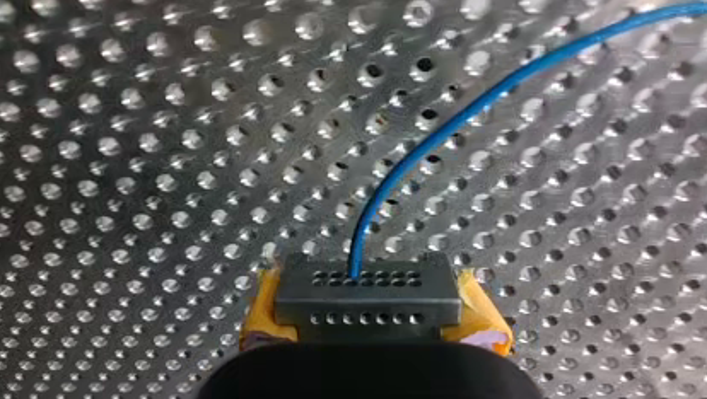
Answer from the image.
Question: Along the viewing direction, how far away is point (641, 311)? Tell me briefly.
Answer: 24.0 centimeters or so.

Question: Depth comparison between point (130, 179) and point (690, 150): which is farther? Answer in a sentence.
Answer: It's point (130, 179).

Question: What's the straight distance from point (632, 224) over to point (180, 300)? Tell me briefly.
Answer: 22.3 centimeters or so.

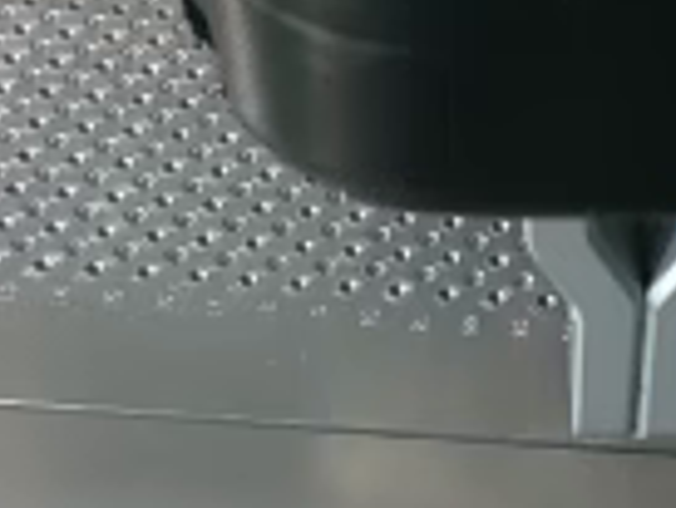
Question: Along the viewing direction, how far away is point (180, 244)? Tell me briefly.
Answer: 62.0 centimeters or so.

Question: What's the straight distance from point (318, 475) over to point (76, 490)? Tell me briefly.
Answer: 8.4 centimeters or so.

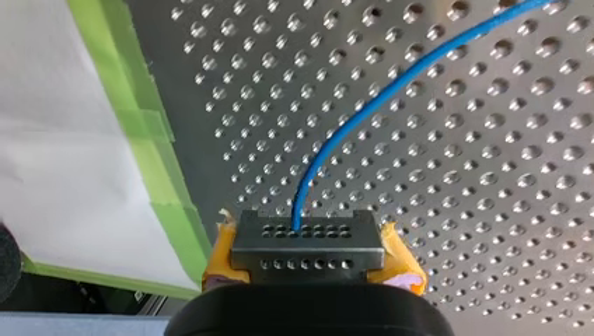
Question: Along the viewing direction, how far away is point (293, 235)? Tell me briefly.
Answer: 11.7 centimeters or so.

Question: What's the straight distance from point (426, 258) over to point (401, 24)? Tell me briefly.
Answer: 17.1 centimeters or so.

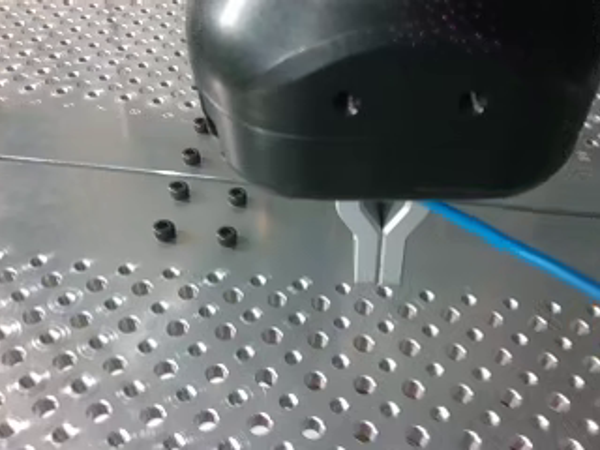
Question: Along the viewing direction, how far away is point (557, 182)? Tell me briefly.
Answer: 33.1 centimeters or so.

Question: What's the straight distance from point (104, 321) over to point (190, 349)? Tell me briefly.
Answer: 4.0 centimeters or so.

